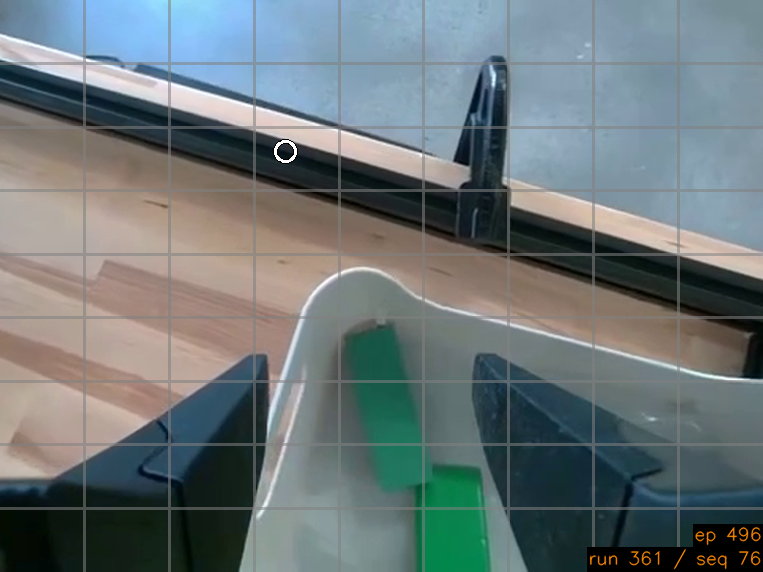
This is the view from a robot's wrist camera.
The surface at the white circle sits 20.4cm from the gripper's fingertips.
